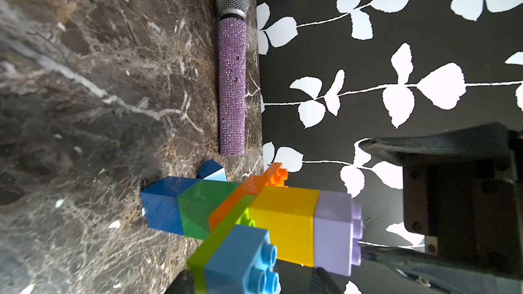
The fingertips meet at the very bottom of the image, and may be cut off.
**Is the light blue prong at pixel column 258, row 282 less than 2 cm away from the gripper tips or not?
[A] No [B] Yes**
[B]

